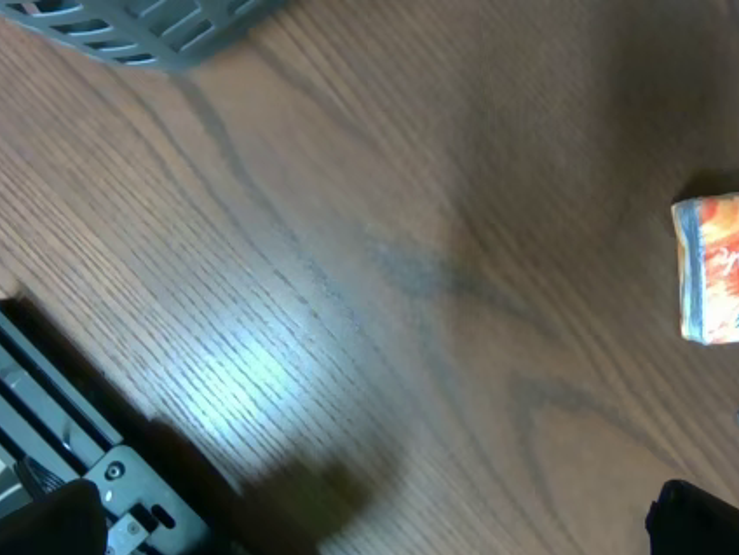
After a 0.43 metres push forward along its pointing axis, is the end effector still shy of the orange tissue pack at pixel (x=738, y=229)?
no
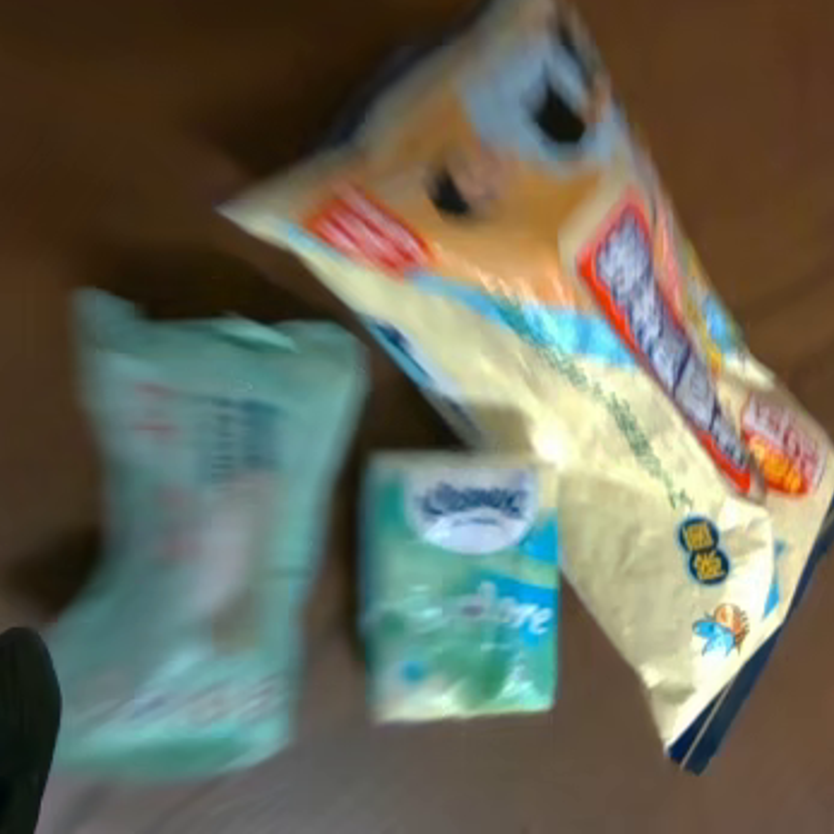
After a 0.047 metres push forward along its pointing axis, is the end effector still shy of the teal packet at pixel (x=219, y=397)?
yes
